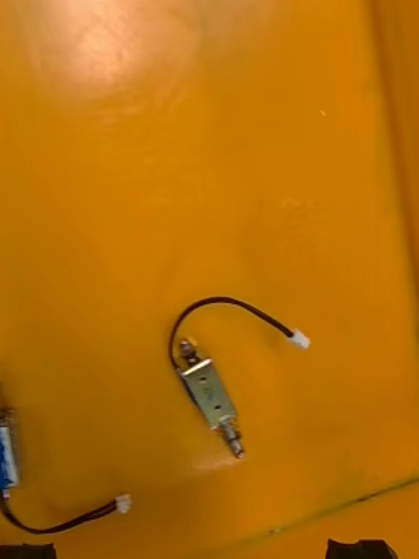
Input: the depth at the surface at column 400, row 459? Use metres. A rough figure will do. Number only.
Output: 0.30
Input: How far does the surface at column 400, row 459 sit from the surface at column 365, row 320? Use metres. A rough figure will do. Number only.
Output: 0.08
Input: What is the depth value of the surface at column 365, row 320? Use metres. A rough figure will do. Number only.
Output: 0.28
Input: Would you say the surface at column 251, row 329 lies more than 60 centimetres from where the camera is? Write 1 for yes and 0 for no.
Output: 0
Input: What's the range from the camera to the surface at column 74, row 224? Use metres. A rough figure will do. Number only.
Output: 0.24
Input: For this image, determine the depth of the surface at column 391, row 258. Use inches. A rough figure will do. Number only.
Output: 11
